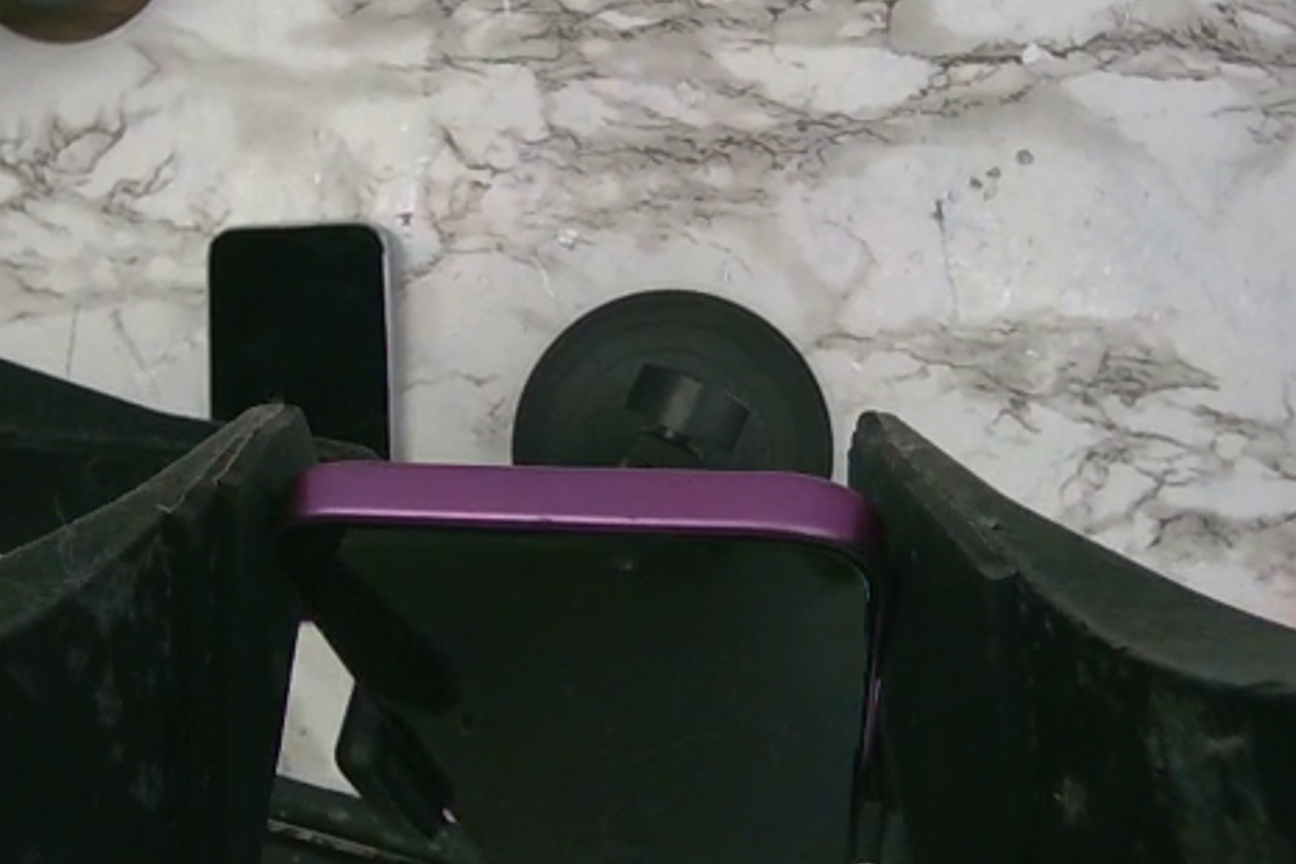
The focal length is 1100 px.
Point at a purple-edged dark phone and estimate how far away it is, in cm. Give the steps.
Location: (614, 661)
Edge pixels: (346, 661), (871, 699)
Size in the image = √((871 − 346)² + (699 − 661)²) = 526 px
Real size ≈ 7.0 cm
Distance from the camera = focal length × real size / size in the image = 1100 × 7.0 / 526 = 14.6 cm
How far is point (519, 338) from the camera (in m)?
0.40
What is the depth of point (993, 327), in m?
0.38
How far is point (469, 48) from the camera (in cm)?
41.1
